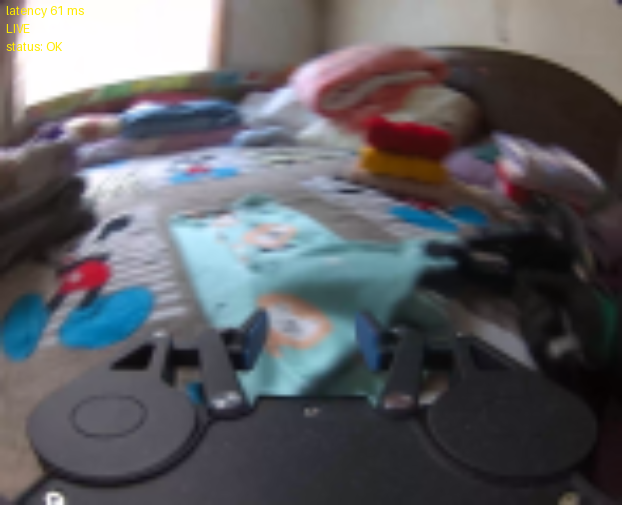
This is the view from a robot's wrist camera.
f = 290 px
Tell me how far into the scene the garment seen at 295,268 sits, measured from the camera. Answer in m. 0.262 metres.
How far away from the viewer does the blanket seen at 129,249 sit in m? 0.333 metres.
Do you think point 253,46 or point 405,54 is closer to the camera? Point 405,54.
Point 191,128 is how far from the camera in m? 1.128 metres.
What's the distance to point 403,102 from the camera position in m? 0.914 metres.
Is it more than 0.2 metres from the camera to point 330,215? Yes.
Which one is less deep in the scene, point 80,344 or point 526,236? Point 80,344.
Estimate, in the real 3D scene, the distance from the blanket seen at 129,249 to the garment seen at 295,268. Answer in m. 0.243 metres.
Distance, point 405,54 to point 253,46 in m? 1.098 metres.
